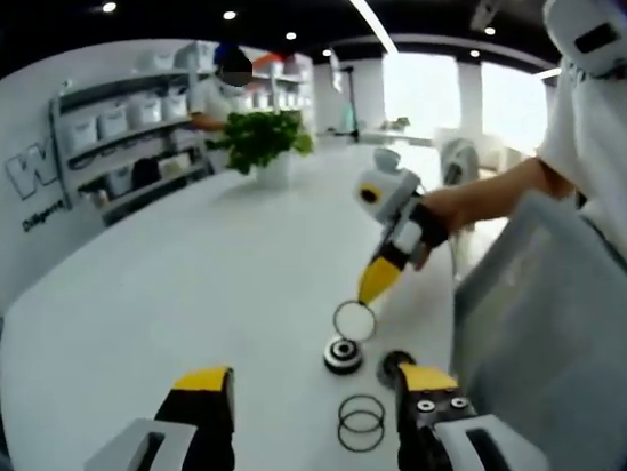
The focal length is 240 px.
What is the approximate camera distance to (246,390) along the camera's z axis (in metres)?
0.212

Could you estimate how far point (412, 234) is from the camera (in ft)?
0.778

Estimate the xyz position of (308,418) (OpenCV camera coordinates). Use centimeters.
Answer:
(-0.4, 17.1, 18.1)

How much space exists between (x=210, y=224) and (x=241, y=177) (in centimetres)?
54.9

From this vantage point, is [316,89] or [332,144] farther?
[316,89]

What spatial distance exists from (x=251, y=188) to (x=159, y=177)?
5.291 feet

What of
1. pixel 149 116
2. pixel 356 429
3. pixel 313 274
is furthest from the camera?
pixel 149 116

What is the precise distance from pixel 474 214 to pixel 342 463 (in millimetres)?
332

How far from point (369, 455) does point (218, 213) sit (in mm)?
702

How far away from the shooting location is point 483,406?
148 mm

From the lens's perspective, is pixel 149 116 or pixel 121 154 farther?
pixel 121 154

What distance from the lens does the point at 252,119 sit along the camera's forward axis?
78.7cm

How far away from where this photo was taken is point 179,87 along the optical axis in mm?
2171

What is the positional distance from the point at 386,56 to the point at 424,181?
4993mm

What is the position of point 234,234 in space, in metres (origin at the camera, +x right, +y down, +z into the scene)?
(-0.186, -0.003, 0.554)

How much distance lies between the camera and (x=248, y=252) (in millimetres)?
472

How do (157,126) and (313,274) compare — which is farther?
(157,126)

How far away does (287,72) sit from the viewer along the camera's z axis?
3524 mm

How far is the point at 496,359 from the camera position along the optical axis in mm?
174

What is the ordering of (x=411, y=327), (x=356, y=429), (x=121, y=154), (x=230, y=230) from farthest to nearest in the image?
(x=121, y=154) > (x=230, y=230) > (x=411, y=327) > (x=356, y=429)

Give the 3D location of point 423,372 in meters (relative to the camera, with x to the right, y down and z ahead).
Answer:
(0.051, 0.061, 0.090)

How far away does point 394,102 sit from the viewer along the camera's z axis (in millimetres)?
4392

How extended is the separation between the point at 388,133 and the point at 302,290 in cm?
412.0
